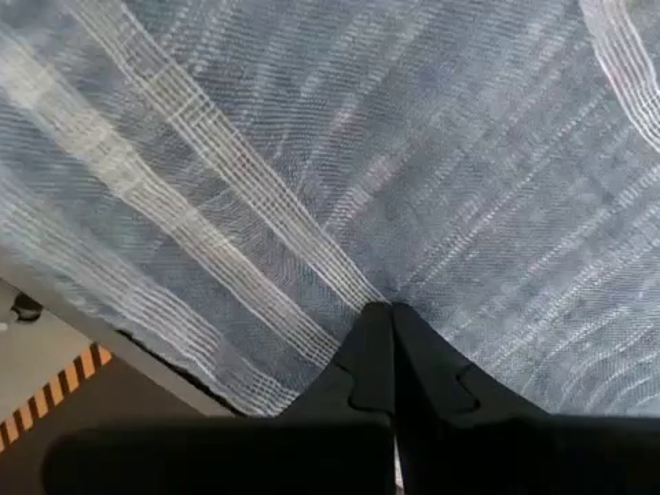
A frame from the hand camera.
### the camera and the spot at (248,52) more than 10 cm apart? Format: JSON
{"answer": false}

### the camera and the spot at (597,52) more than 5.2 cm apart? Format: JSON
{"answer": true}

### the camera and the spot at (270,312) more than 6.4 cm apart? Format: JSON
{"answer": true}

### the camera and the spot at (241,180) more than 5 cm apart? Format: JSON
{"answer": true}

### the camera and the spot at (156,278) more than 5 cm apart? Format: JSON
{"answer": true}

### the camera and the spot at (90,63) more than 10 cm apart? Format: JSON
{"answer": false}

